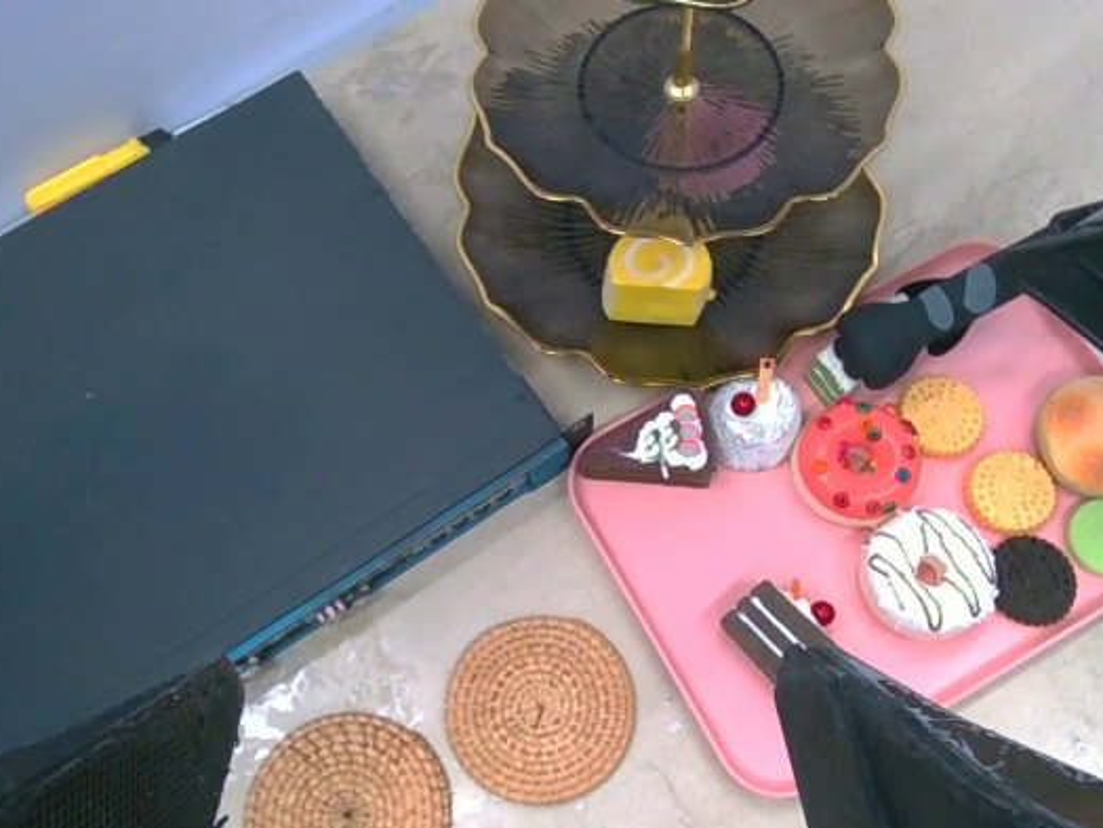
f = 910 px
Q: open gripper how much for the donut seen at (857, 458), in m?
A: 0.064m
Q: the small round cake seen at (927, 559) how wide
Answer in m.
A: 0.068m
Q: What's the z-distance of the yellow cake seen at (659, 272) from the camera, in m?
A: 0.496m
